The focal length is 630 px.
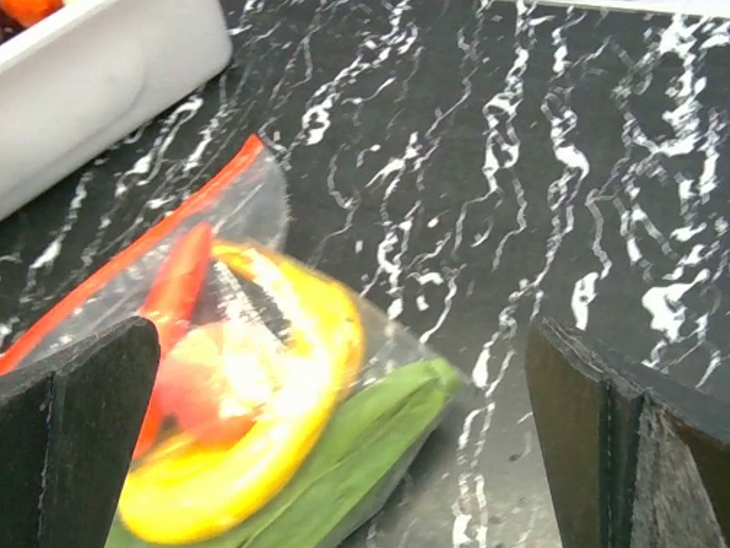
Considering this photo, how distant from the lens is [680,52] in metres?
0.519

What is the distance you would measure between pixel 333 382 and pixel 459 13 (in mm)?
406

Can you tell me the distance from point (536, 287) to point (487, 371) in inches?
2.82

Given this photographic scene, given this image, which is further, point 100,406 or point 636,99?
point 636,99

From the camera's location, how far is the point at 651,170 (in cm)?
47.1

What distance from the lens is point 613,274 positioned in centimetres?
43.7

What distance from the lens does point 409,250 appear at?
1.554ft

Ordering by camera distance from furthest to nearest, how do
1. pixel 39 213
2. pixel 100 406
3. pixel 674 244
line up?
1. pixel 39 213
2. pixel 674 244
3. pixel 100 406

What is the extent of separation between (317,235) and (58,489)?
1.316ft

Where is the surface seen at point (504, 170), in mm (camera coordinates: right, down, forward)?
(111, -82, 493)

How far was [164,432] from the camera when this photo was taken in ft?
1.112

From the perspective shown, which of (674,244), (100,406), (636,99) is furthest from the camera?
(636,99)

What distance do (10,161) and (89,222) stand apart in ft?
0.248

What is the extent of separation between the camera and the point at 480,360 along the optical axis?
424 millimetres

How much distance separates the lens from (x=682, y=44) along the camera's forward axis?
0.523 m

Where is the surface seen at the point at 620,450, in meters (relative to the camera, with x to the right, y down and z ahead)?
(0.038, 0.026, 0.092)

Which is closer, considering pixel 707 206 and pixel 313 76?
pixel 707 206

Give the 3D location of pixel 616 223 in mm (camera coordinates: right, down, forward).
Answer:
(184, -37, 455)

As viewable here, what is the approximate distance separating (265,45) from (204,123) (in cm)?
10.6

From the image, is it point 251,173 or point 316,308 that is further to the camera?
point 251,173

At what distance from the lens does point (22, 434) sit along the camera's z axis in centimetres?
9.1

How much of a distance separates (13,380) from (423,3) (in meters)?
0.583

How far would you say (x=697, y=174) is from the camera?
1.517 ft
